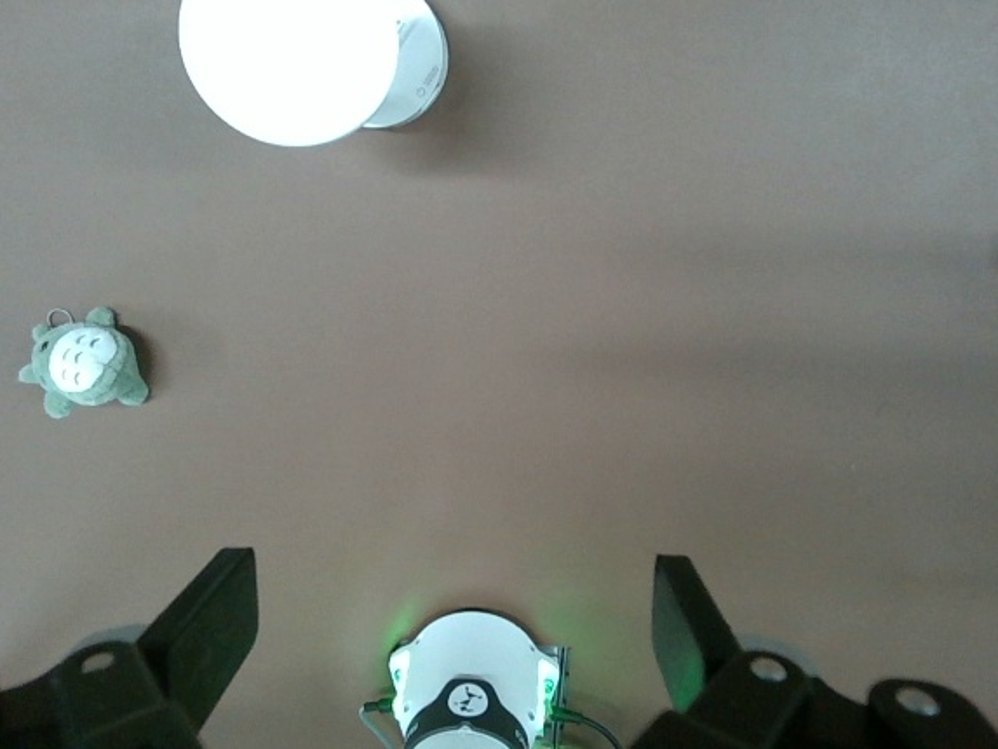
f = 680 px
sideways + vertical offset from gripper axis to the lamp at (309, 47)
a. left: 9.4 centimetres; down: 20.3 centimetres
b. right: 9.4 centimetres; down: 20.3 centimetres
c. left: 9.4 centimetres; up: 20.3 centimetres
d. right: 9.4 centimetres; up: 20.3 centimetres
c. left: 9.4 centimetres; up: 20.3 centimetres
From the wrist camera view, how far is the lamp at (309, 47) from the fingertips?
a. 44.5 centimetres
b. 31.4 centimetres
b. 31.4 centimetres
